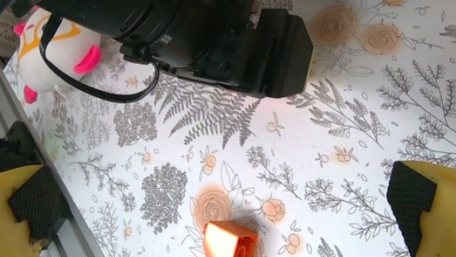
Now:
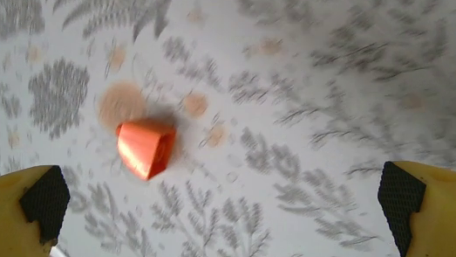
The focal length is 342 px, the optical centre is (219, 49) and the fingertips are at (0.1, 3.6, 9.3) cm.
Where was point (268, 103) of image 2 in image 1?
[343, 212]
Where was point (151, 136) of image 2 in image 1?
[231, 236]
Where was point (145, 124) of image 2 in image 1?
[228, 225]
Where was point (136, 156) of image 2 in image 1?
[218, 255]
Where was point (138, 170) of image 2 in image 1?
out of view
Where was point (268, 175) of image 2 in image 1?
out of view
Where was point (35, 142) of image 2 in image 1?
[143, 236]
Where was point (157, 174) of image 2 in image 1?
out of view
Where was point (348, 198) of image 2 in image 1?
out of view
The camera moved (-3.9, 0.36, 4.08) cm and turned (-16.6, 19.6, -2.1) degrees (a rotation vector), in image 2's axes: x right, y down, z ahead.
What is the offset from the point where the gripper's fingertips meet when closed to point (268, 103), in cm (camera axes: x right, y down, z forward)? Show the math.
Match in image 1: (343, 212)
Lens distortion: small
With the camera's turn undone = (343, 212) rotated by (16.6, -19.6, 2.1) degrees = (212, 98)
Shift in x = 212 − 268 = -56 px
Pixels from centre = 212 − 219 = -7 px
Depth = (focal length × move right − pixels from centre × move ahead) ÷ shift = (342 × (-3.9) − (-7) × 4.08) ÷ (-56) = (-1333.8 − (-28.56)) ÷ (-56) = -1305.24 ÷ (-56) = 23.3 cm
Right of the camera = (x − centre x) × depth ÷ focal length = (268 − 219) × 23.3 ÷ 342 = 3.3 cm
Down from the camera = (y − centre y) × depth ÷ focal length = (103 − 49) × 23.3 ÷ 342 = 3.7 cm
Offset = (right, down, depth) − fingertips = (3.3, 3.7, 23.3) − (0.1, 3.6, 9.3) = (3.2, 0.1, 14.0) cm
Between the fingers? no
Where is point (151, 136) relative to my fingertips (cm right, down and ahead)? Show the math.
Match in image 1: (231, 236)
Lens distortion: small
With the camera's turn undone = (231, 236) rotated by (16.6, -19.6, 2.1) degrees = (110, 125)
Shift in x = 110 − 151 = -41 px
Pixels from centre = 110 − 219 = -109 px
Depth = (focal length × move right − pixels from centre × move ahead) ÷ shift = (342 × (-3.9) − (-109) × 4.08) ÷ (-41) = (-1333.8 − (-444.72)) ÷ (-41) = -889.08 ÷ (-41) = 21.7 cm
Right of the camera = (x − centre x) × depth ÷ focal length = (151 − 219) × 21.7 ÷ 342 = -4.3 cm
Down from the camera = (y − centre y) × depth ÷ focal length = (136 − 49) × 21.7 ÷ 342 = 5.5 cm
Offset = (right, down, depth) − fingertips = (-4.3, 5.5, 21.7) − (0.1, 3.6, 9.3) = (-4.4, 1.9, 12.4) cm
Between the fingers? no
